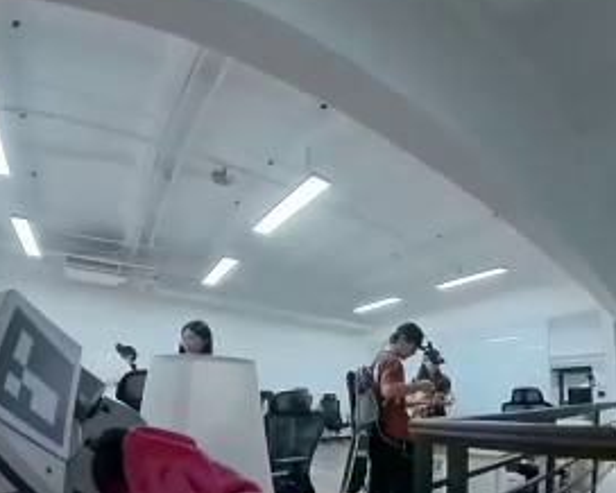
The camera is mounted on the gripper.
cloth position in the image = (184,482)
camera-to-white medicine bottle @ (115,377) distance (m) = no white medicine bottle in view
